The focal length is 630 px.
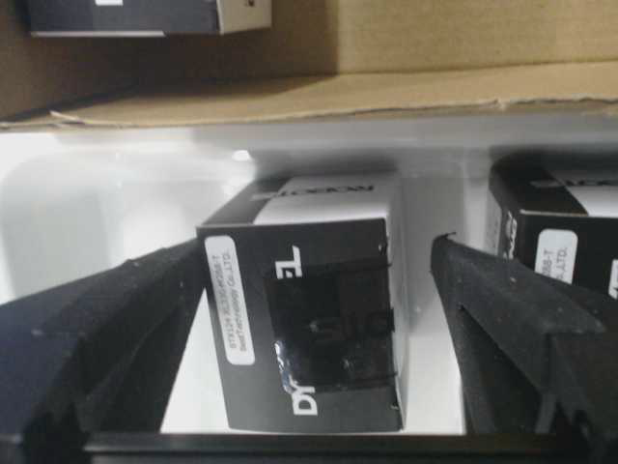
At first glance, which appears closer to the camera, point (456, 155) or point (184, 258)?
point (184, 258)

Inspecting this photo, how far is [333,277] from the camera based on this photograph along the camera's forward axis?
14.3cm

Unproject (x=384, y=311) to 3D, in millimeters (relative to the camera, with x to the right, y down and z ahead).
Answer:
(18, 16, 145)

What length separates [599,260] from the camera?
0.136 meters

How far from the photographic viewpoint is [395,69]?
191mm

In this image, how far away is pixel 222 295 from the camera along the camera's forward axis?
15.1cm

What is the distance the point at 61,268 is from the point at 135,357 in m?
0.099

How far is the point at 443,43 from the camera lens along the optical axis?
0.186 m

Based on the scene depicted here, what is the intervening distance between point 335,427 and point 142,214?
10.5cm

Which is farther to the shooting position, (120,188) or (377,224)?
(120,188)

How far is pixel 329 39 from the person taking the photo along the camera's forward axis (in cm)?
19.1

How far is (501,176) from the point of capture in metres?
0.172

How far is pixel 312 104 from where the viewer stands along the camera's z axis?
0.148 metres

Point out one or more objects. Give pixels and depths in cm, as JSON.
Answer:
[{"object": "cardboard wall", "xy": [387, 92], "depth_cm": 15.3}]

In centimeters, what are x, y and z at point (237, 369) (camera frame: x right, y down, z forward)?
(-1.7, 3.2, 15.8)

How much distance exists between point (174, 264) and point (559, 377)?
76 mm
